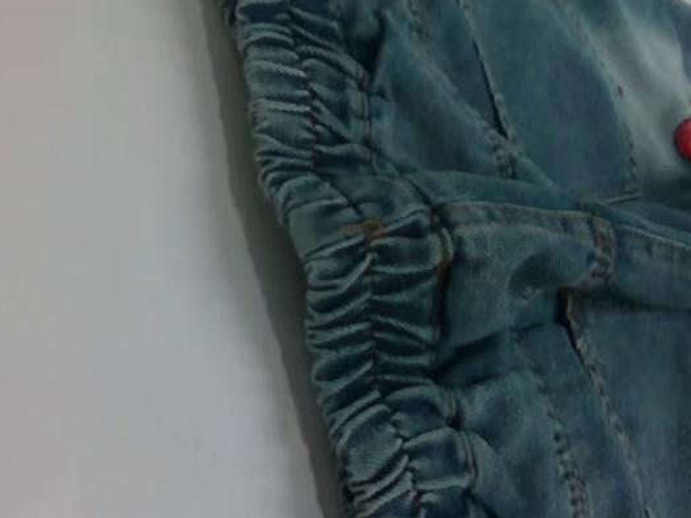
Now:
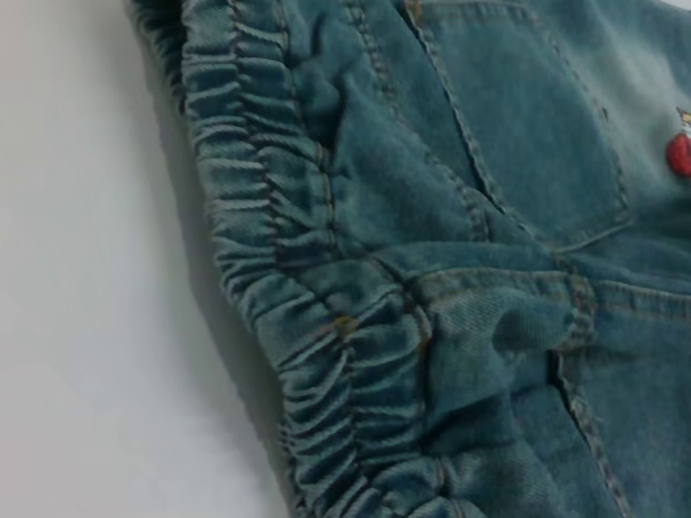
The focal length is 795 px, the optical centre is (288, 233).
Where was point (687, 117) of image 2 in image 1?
out of view
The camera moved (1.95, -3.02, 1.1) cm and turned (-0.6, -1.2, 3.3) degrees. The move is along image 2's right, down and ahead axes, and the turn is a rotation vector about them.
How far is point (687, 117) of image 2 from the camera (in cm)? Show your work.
Match in image 1: out of view, so can't triangulate
Estimated depth: about 49.7 cm
